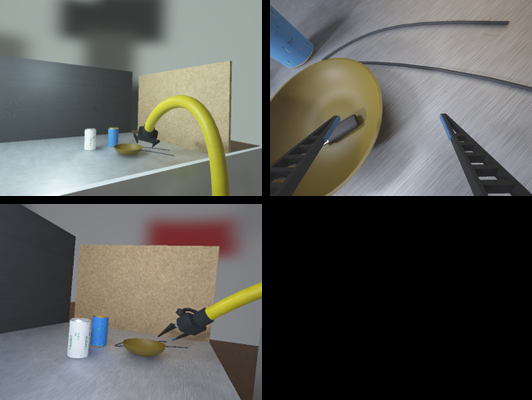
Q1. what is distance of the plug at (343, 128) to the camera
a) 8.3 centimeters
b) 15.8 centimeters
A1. b

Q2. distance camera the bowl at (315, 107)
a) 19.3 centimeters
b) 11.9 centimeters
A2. a

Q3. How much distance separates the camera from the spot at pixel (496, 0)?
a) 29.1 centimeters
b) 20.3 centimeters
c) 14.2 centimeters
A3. b

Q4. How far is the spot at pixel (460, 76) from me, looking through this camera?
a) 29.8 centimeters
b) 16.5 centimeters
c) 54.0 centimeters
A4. b

